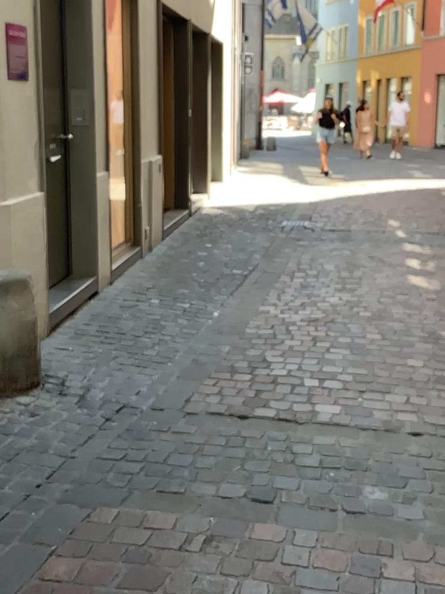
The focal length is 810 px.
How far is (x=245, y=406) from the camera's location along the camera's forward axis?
12.4 ft

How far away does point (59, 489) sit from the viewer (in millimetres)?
2965

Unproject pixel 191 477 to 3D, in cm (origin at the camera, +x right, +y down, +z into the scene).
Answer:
(-11, 66, 306)

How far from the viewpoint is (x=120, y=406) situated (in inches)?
148

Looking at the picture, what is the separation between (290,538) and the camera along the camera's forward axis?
8.63 ft

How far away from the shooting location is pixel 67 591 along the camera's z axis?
2.35 metres

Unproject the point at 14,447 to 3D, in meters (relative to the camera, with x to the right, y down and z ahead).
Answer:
(-0.82, 0.59, 3.30)

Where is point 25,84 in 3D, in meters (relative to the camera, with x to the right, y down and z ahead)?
(-1.07, -1.16, 4.38)

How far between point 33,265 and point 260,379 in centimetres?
141

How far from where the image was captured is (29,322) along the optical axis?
3.89m

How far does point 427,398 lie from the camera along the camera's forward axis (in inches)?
152

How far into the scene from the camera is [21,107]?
438cm

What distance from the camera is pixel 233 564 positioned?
8.13 ft
